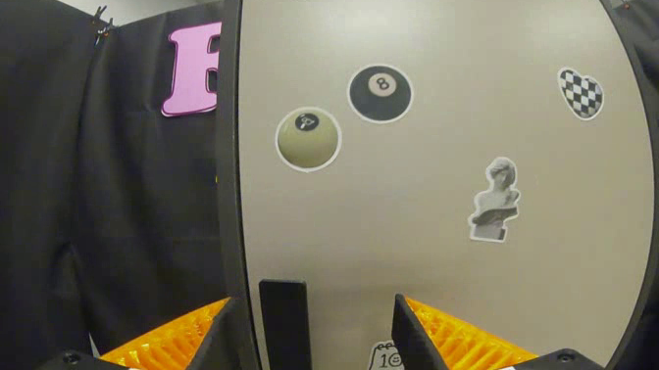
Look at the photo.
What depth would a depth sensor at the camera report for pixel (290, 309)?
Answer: 8.2 in
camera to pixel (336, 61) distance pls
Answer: 8.3 in
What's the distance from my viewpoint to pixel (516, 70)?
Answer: 7.6 in
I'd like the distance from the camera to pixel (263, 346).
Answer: 8.3 in
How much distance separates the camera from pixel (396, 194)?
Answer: 8.1 in
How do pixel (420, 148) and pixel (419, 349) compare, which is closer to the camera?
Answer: pixel (419, 349)
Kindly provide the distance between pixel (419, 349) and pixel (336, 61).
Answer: 8.2 in
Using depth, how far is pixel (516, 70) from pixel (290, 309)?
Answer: 10.3 in
